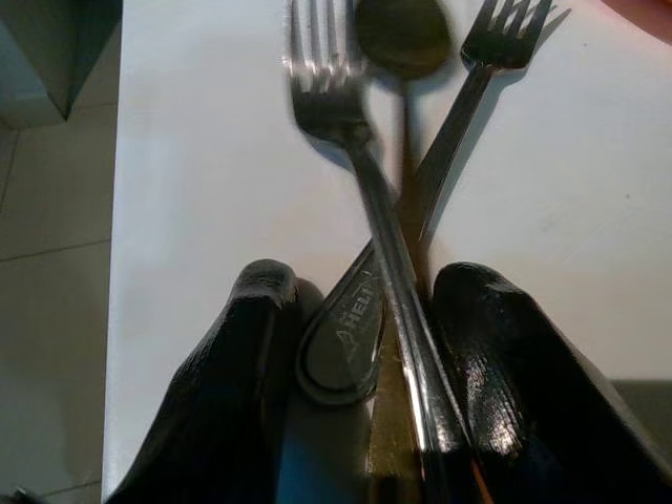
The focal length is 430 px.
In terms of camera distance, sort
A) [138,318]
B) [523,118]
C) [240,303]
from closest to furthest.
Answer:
[240,303], [138,318], [523,118]

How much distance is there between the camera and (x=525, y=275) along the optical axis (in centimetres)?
10.4

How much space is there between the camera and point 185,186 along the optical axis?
0.400 feet

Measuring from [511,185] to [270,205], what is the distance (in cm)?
6.7

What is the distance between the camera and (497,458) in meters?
0.063

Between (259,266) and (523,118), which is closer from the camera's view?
(259,266)

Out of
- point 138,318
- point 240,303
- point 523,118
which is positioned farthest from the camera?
point 523,118

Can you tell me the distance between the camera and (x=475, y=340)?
0.233 feet

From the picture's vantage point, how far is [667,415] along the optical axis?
9.0 cm

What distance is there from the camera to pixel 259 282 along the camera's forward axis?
9.4 cm

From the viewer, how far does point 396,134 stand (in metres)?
0.127

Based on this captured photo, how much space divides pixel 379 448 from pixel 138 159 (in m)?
0.104

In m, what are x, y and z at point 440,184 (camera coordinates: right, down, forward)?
(0.028, -0.017, 0.115)

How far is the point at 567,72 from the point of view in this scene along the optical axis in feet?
0.454

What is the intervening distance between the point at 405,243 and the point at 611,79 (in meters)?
0.097

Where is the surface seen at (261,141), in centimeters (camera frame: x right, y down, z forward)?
(-2.2, -3.2, 12.7)

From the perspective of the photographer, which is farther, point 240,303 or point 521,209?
point 521,209

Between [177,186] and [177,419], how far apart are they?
7.7cm

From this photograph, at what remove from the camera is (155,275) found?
0.355ft

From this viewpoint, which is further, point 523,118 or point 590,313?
point 523,118

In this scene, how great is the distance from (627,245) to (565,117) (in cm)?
4.4

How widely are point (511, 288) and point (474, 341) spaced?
0.017 m

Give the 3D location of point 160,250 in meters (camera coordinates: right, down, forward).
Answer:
(-0.046, 0.001, 0.112)
